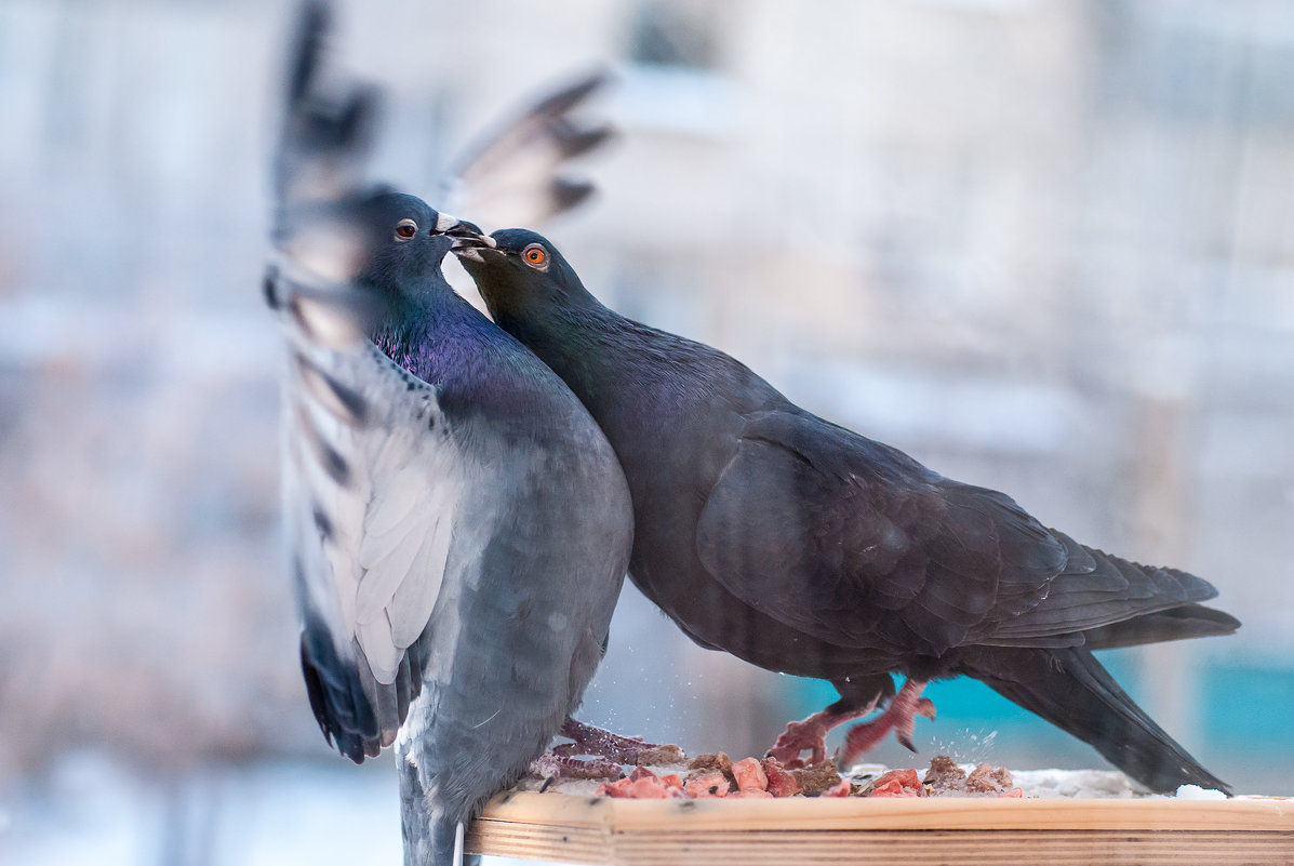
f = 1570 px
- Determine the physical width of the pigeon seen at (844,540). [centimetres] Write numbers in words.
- twelve centimetres
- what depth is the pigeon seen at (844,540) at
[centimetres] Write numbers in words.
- fifty-five centimetres
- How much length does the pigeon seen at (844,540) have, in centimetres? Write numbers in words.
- thirty-three centimetres
